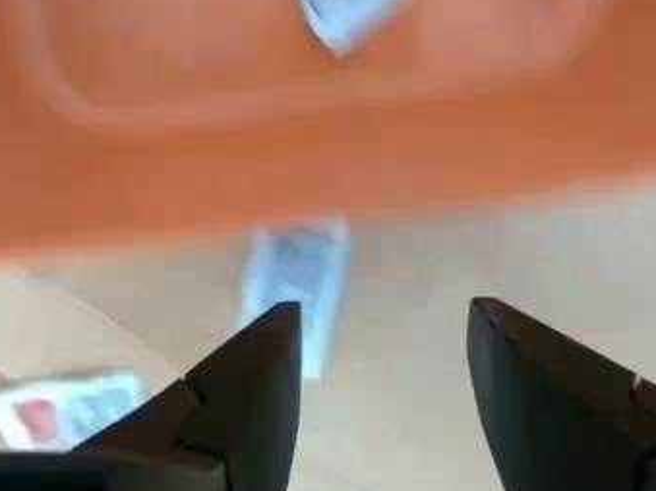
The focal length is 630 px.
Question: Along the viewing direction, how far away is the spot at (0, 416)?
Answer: About 9.7in

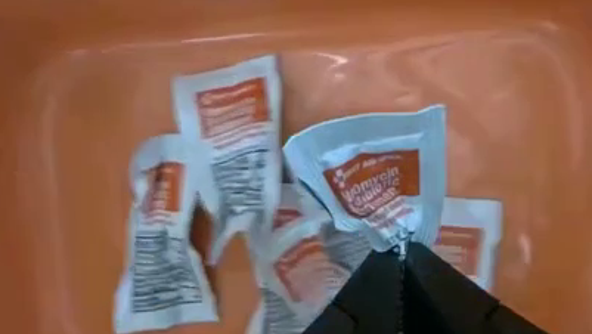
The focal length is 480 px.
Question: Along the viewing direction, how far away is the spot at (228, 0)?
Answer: About 5.2in

